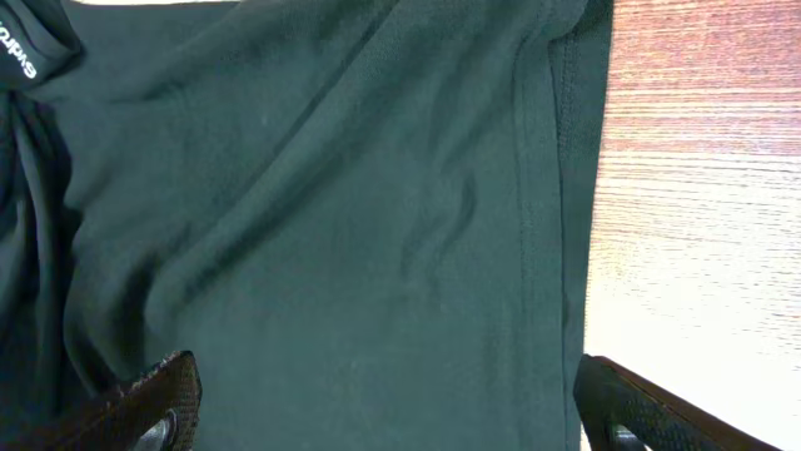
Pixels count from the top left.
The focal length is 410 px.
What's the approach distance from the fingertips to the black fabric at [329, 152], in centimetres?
15.1 centimetres
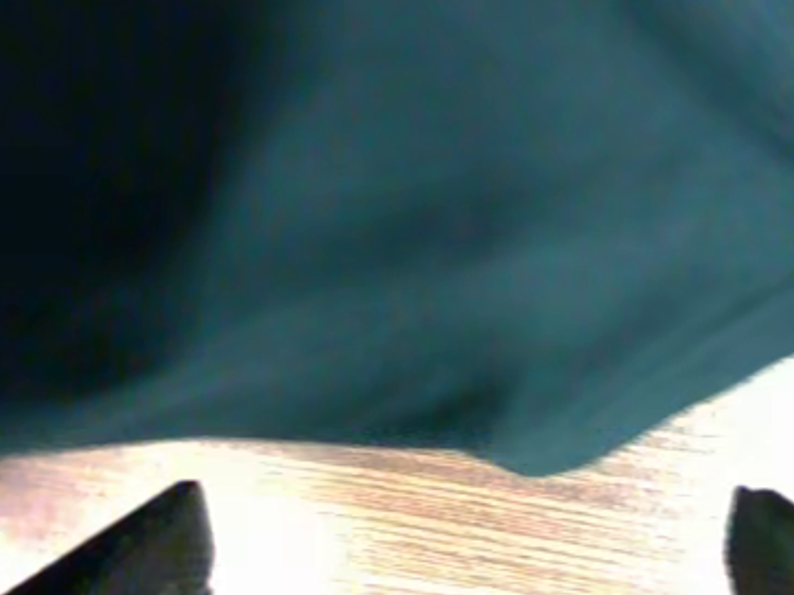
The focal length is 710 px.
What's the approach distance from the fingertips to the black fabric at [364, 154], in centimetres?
10.7 centimetres
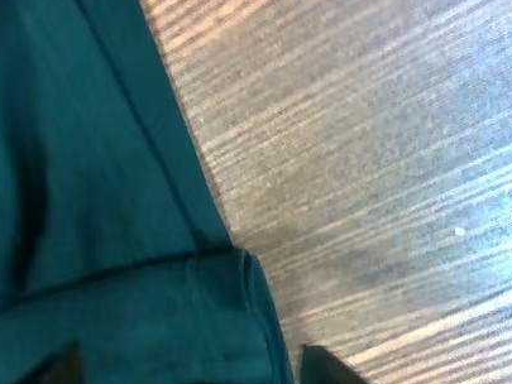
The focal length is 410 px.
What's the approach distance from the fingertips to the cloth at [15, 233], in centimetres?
7.0 centimetres
